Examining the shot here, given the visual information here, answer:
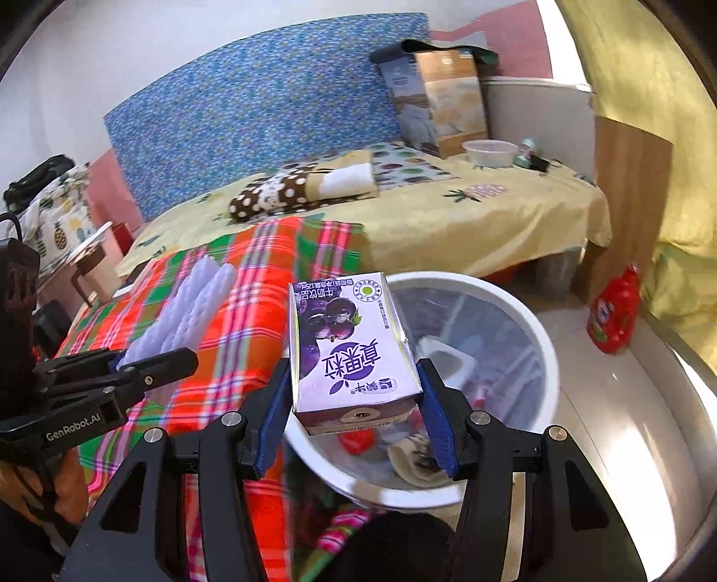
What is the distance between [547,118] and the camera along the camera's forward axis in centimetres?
65.8

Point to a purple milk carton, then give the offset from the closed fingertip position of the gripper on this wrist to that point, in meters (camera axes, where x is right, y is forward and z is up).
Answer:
(350, 345), offset (-0.001, -0.014, 0.016)

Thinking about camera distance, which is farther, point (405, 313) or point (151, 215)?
point (151, 215)

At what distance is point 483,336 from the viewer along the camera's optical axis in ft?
0.932

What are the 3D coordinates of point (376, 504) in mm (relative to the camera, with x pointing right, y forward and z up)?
(16, 137, -130)

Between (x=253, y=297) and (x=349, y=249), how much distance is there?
0.924 ft

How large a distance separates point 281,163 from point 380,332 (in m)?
1.473

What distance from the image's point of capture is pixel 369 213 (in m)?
0.663

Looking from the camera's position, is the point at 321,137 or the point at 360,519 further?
the point at 321,137

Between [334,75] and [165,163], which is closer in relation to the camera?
[334,75]

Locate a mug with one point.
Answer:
[94, 269]

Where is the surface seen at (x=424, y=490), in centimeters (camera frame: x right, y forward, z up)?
(4.5, 13.5, -11.9)

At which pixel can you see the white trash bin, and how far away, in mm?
(529,314), 222 mm

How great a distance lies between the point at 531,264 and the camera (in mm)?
882

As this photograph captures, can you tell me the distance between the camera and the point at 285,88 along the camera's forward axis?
1.087 meters

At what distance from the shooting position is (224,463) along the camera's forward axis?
57 millimetres

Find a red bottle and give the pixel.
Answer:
[614,314]

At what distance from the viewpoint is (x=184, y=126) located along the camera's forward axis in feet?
3.552

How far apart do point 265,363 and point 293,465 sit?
10.1cm

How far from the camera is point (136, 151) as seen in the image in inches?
42.17

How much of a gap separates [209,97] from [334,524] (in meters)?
1.672
